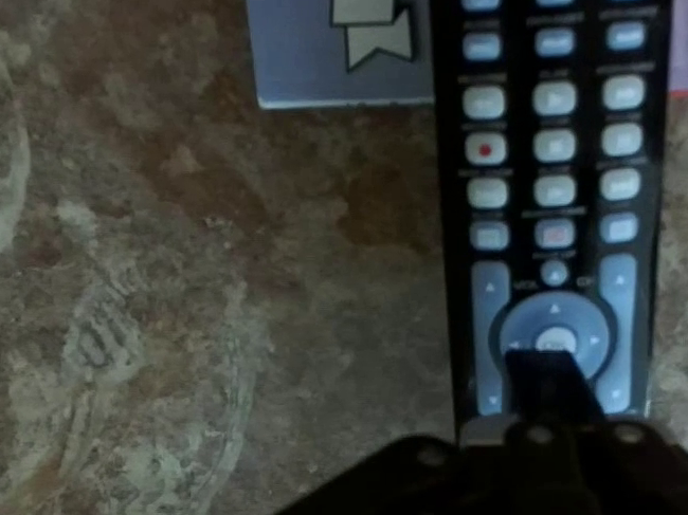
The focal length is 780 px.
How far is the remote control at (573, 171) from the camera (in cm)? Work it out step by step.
Real size ≈ 4.4 cm
Endpoints: (439, 171), (659, 171)
Size in pixels = 659 - 439 = 220 px
Distance = focal length · real size / size in pixels = 780 · 4.4 / 220 = 15.6 cm
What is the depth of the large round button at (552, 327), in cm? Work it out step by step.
Real size ≈ 2.3 cm
Endpoints: (506, 315), (608, 342)
Size in pixels = √((608 - 506)² + (342 - 315)²) = 106 px
Distance = focal length · real size / size in pixels = 780 · 2.3 / 106 = 16.9 cm
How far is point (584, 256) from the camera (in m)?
0.162
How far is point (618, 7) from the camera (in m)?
0.144
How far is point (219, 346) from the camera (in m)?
0.211
